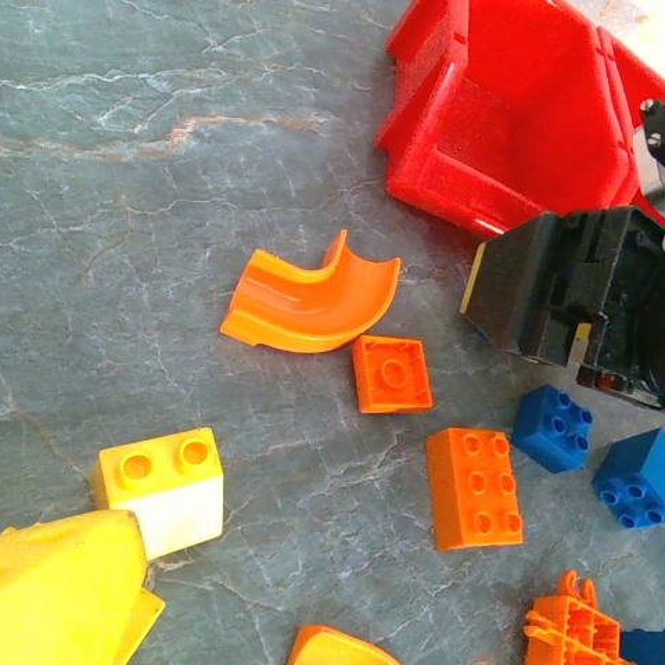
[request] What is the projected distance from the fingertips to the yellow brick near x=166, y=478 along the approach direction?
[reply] 51 mm
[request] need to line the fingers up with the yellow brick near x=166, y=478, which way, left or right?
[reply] left
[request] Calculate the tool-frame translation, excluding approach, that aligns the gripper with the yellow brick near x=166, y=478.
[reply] left by 68 mm; down by 32 mm
